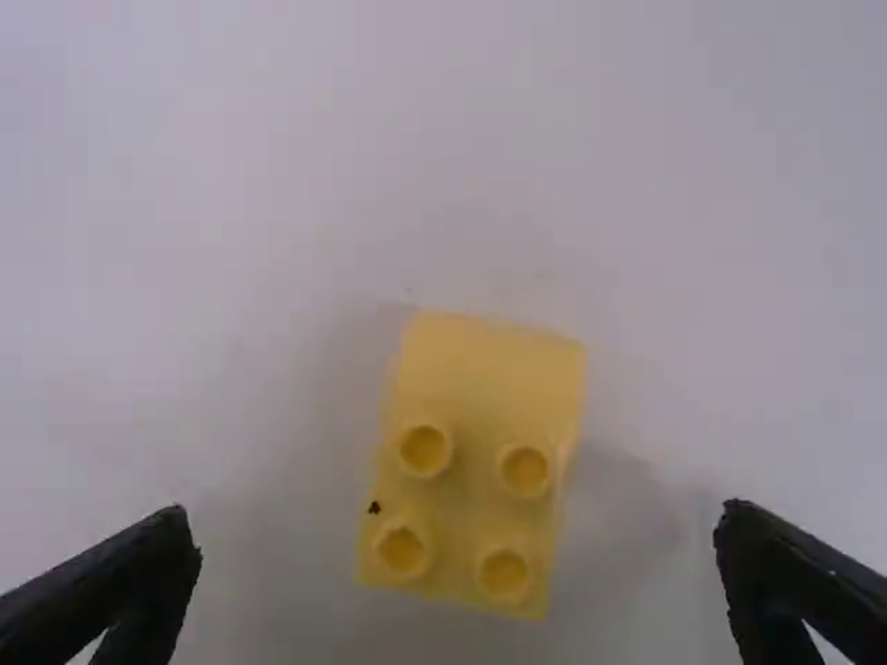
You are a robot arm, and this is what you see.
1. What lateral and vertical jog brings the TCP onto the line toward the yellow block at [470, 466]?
0.2 centimeters right, then 1.4 centimeters up.
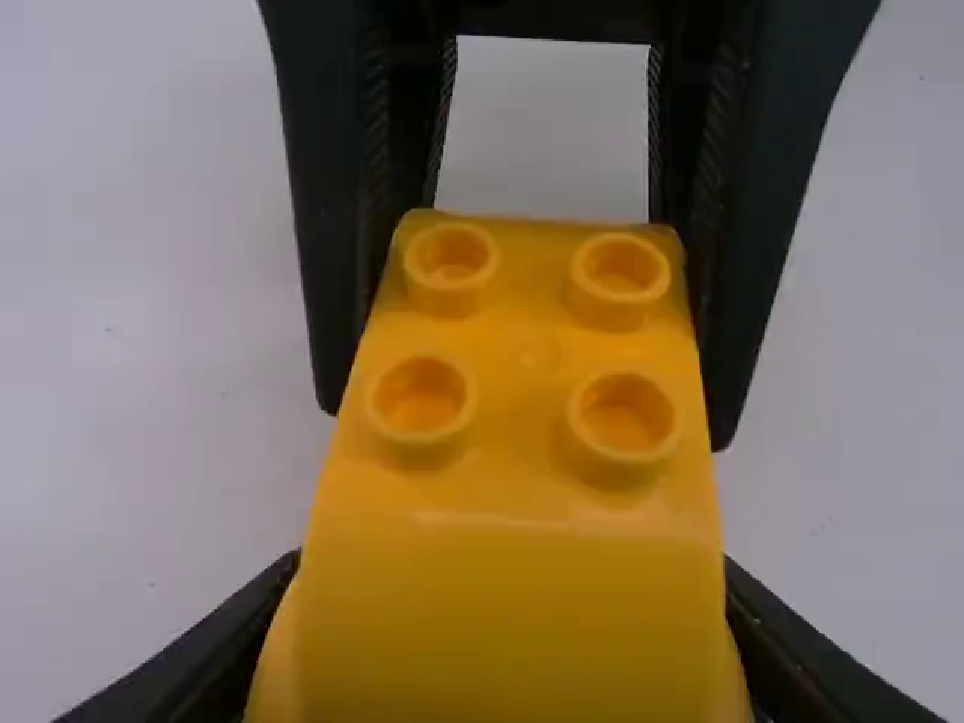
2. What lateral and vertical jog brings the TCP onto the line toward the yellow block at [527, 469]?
0.2 centimeters right, then 4.2 centimeters up.
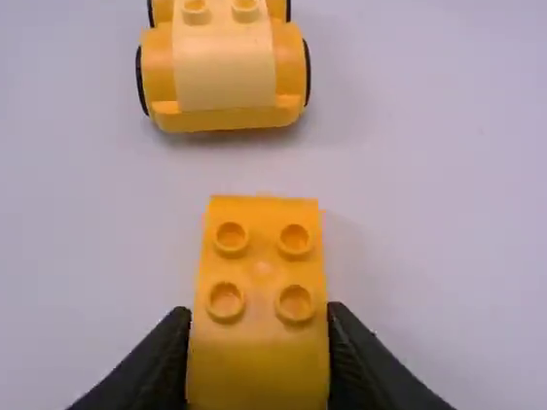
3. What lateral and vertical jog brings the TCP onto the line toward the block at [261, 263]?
0.0 centimeters right, then 1.7 centimeters up.
